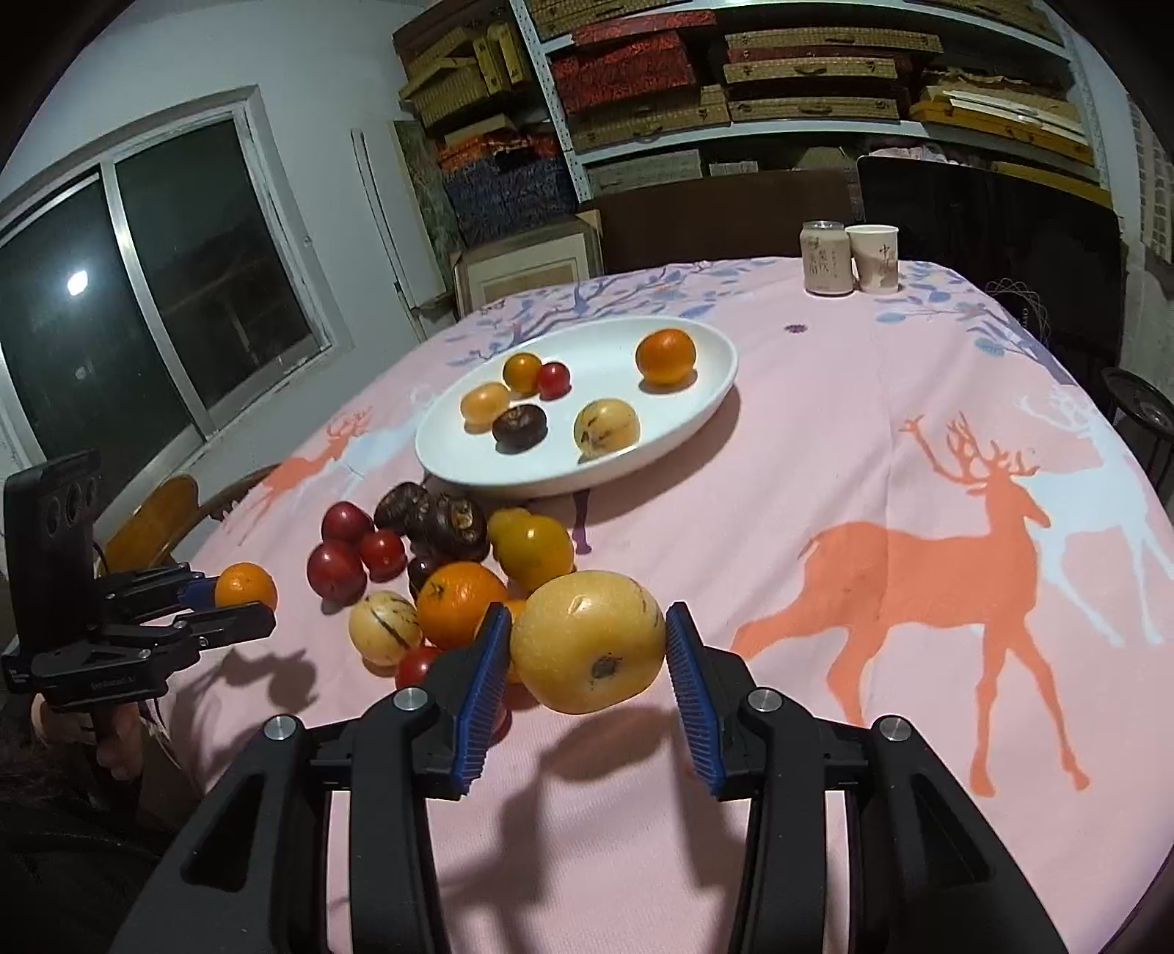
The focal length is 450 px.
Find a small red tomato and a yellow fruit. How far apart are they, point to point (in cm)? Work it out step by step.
Small red tomato: at (552, 376), depth ≈ 37.8 cm
Yellow fruit: at (588, 637), depth ≈ 11.0 cm
Gap in the image plane ≈ 14.5 cm
Depth gap = 37.8 - 11.0 = 26.8 cm
Total distance = √(gap in the image plane² + depth gap²) = √(14.5² + 26.8²) = 30.5 cm
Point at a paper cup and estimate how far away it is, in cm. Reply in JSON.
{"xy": [874, 243], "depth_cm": 39.7}
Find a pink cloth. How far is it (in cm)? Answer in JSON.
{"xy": [588, 839], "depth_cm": 12.3}
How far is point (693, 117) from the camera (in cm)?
98.6
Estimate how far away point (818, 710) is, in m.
0.14
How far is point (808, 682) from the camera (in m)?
0.15
